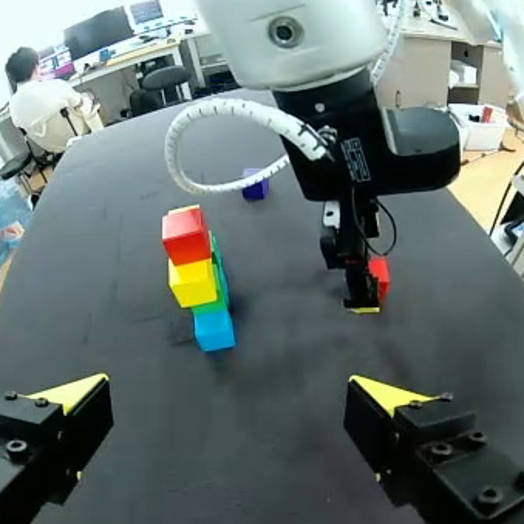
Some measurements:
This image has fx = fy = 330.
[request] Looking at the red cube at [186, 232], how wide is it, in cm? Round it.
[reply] 3 cm
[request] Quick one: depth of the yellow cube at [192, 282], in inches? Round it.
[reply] 10 in
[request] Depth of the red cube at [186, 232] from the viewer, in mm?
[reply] 236 mm
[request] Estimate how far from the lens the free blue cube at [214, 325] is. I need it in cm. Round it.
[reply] 28 cm
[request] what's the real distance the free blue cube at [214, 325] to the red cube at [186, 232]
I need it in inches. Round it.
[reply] 4 in
